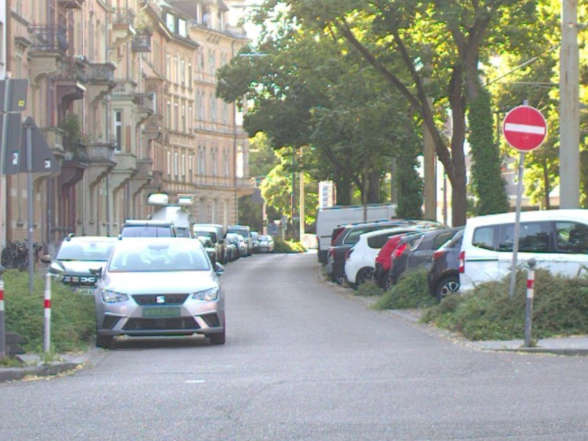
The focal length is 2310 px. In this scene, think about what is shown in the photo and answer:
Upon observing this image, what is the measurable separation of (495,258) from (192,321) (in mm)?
7966

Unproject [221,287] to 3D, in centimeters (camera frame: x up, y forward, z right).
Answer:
(-87, 3036, -95)

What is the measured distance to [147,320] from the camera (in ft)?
99.1

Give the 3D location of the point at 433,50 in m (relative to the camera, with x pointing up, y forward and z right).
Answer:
(4.52, 61.99, 3.73)

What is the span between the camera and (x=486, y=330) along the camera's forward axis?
2932cm

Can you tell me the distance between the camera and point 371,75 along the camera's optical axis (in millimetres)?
72870

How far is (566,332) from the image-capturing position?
2863 centimetres

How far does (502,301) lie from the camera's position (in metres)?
30.4

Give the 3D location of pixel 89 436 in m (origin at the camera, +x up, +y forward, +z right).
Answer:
(-1.44, 15.48, -1.38)

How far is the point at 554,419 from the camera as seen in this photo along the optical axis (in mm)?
16292

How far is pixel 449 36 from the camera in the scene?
62.5 metres

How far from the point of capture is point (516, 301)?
29501mm

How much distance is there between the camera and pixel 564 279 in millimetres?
29918
